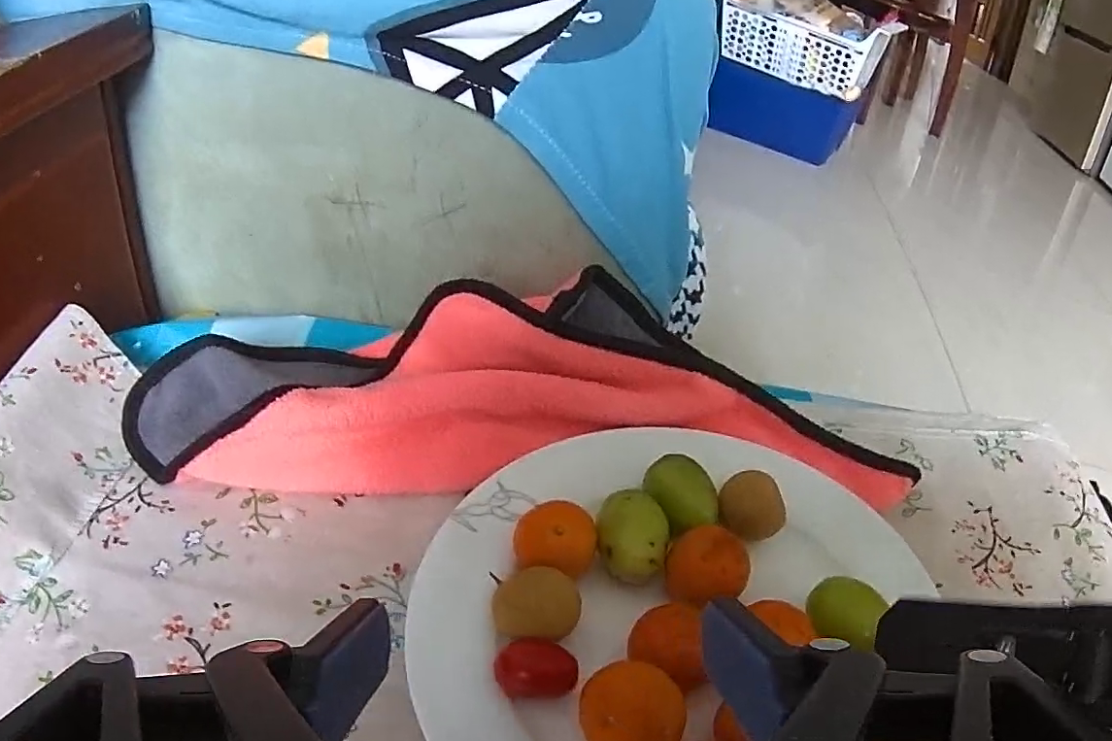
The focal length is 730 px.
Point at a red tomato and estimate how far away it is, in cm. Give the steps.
Location: (533, 666)
Opposite edges: (493, 668), (577, 668)
Span in pixels = 577 - 493 = 84 px
Real span ≈ 2.7 cm
Distance from the camera = focal length · real span / span in pixels = 730 · 2.7 / 84 = 23.5 cm
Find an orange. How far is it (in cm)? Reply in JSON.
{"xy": [630, 701], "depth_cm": 20.3}
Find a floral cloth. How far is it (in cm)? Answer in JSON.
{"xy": [37, 553], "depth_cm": 24.5}
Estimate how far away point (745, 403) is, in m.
0.329
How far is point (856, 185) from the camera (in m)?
1.542
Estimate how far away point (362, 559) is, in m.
0.273
